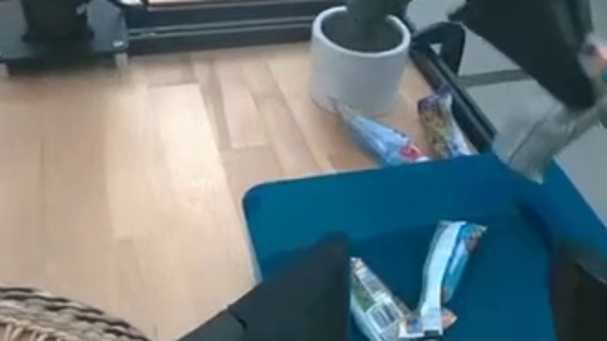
The spot at pixel <45, 131> — depth?
A. 56.1 cm B. 95.7 cm
A
How distant is the spot at pixel <122, 78> from the spot at pixel <45, 131>?
A. 9.8 cm B. 5.1 cm
A
Please report the distance between the lens and the spot at pixel <475, 83>.
A. 150.2 cm B. 219.5 cm C. 70.3 cm D. 102.8 cm
B
How far away does the spot at pixel <338, 28> sit from the point where this was shot?
A. 59.2 cm B. 30.1 cm C. 83.0 cm D. 42.2 cm
A
what depth is the spot at pixel <100, 163> at
A. 31.7 cm B. 53.6 cm
B
Am I right that the spot at pixel <480, 85> is closer to the camera than the spot at pixel <122, 78>, or not?
A. No B. Yes
A
Let me know the depth of the spot at pixel <434, 82>.
A. 36.3 cm B. 20.6 cm C. 64.0 cm D. 11.7 cm
C
Q: distance between the spot at pixel <480, 85> and the spot at pixel <338, 28>?
A. 172.4 cm B. 289.8 cm
A
